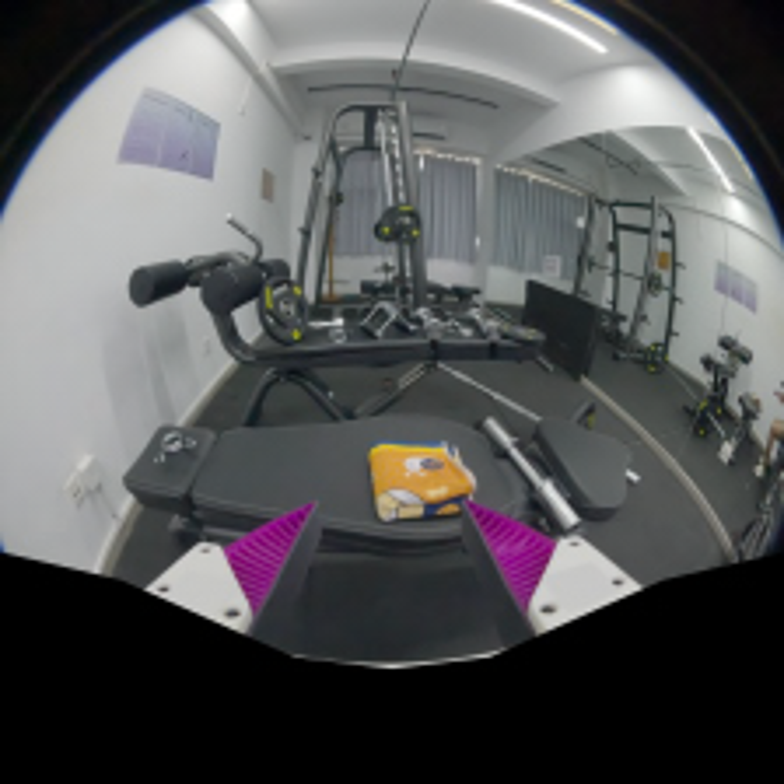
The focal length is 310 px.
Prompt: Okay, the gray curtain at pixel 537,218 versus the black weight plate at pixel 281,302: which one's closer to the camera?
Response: black weight plate

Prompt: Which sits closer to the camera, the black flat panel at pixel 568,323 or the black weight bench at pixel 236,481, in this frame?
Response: black weight bench

